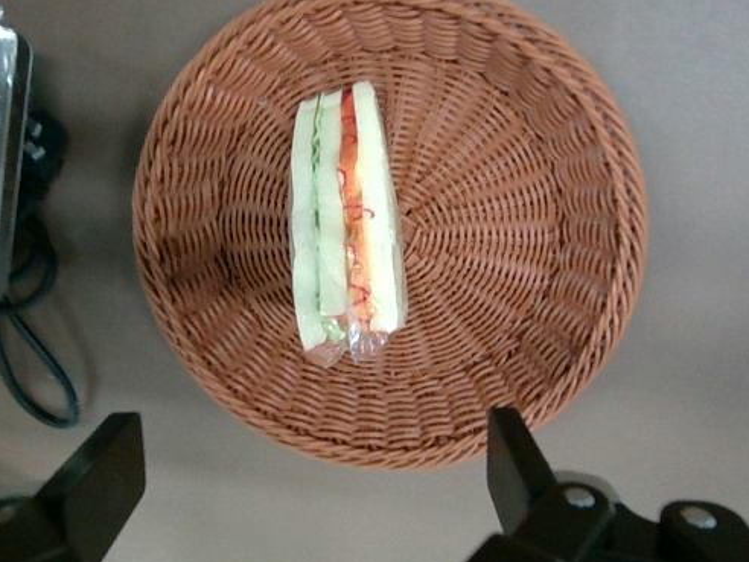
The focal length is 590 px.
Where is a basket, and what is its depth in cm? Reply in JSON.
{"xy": [541, 233], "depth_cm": 37.2}
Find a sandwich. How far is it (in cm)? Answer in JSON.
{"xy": [346, 224], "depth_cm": 29.3}
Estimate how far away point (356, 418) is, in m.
0.388
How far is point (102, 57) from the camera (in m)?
0.374
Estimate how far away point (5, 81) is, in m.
0.302
